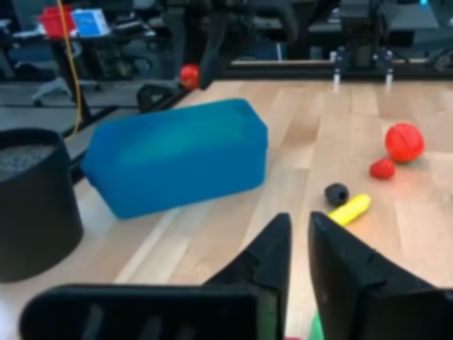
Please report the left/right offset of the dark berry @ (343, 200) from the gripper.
59 mm to the right
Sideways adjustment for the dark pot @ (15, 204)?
200 mm to the left
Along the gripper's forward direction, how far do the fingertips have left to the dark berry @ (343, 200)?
179 mm
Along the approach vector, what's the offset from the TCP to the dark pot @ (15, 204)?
104 mm
